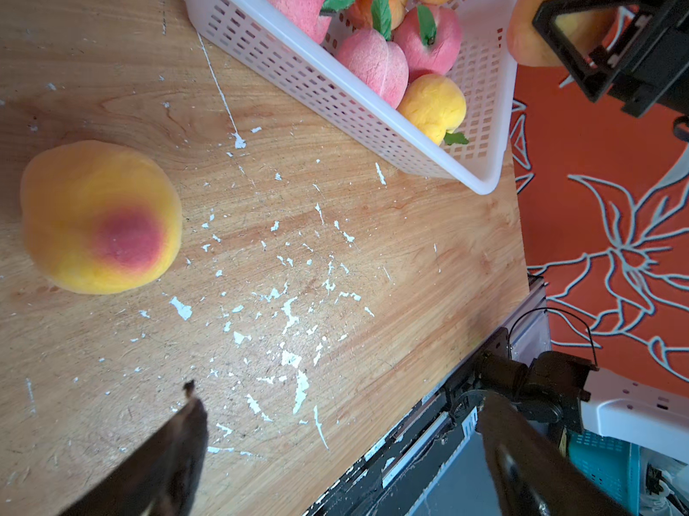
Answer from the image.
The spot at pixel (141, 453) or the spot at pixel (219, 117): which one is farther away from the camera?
The spot at pixel (219, 117)
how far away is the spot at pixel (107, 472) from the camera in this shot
19.8cm
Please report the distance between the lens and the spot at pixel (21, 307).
16.9cm
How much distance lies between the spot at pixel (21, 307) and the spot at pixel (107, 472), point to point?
11.8cm
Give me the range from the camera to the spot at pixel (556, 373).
42.5cm
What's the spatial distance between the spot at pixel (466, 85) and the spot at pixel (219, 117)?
29.8cm
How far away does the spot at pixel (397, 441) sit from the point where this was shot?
38.6cm
